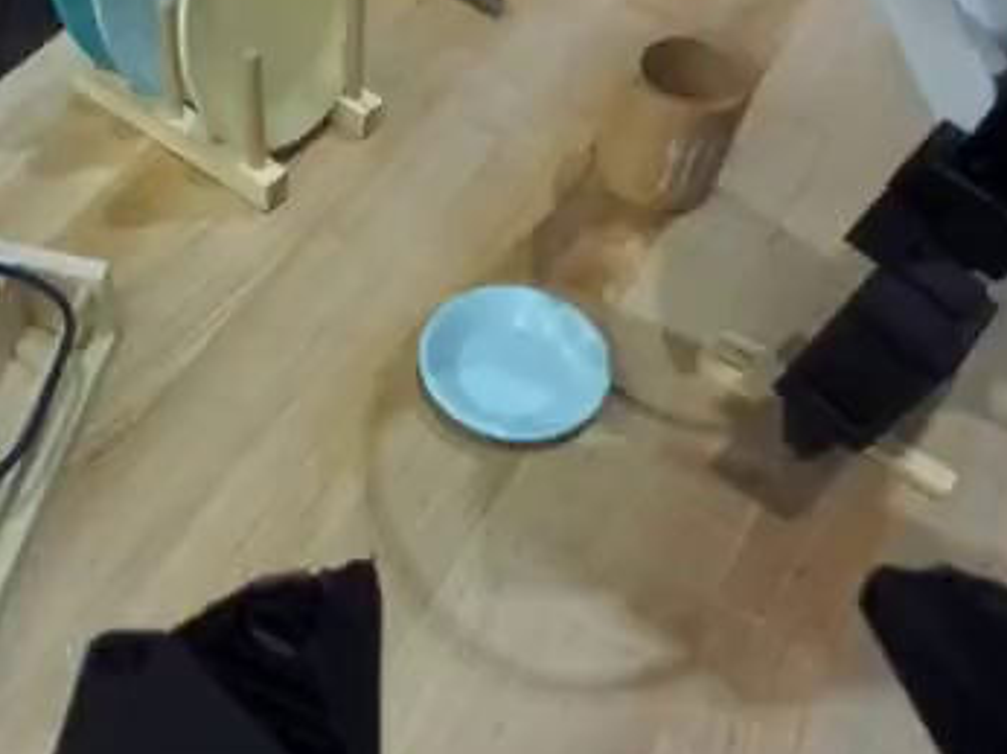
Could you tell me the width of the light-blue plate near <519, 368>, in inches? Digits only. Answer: 3.1
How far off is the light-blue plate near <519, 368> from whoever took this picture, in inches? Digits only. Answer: 17.4
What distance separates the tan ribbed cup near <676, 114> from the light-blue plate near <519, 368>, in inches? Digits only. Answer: 5.1
